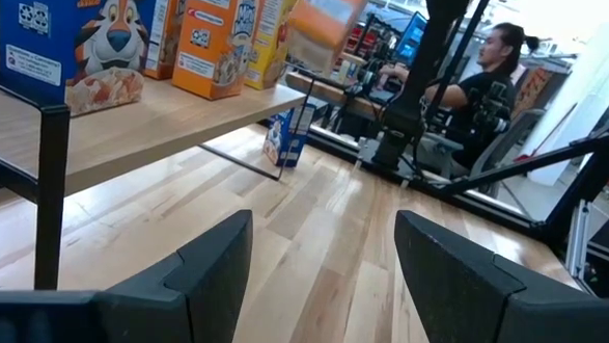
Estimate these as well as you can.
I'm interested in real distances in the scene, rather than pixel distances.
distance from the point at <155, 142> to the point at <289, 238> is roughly 25.4 centimetres
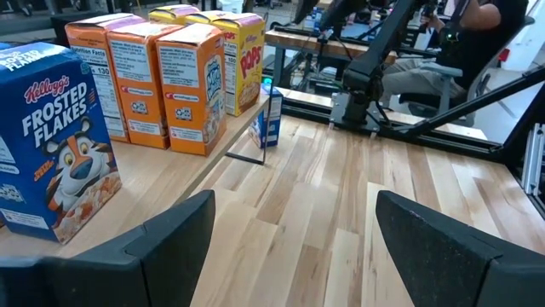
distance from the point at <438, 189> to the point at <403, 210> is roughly 54.3 centimetres
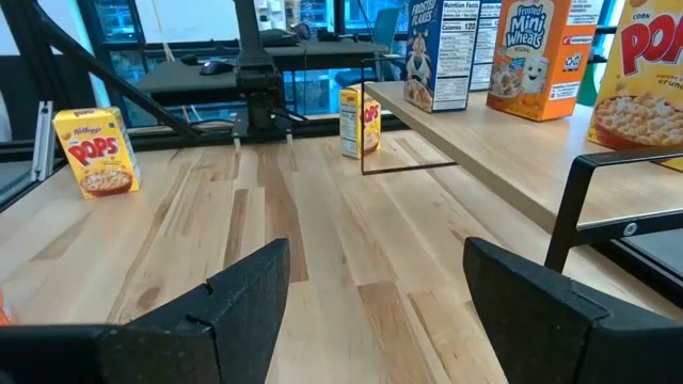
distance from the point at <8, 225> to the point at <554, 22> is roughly 66.3 centimetres
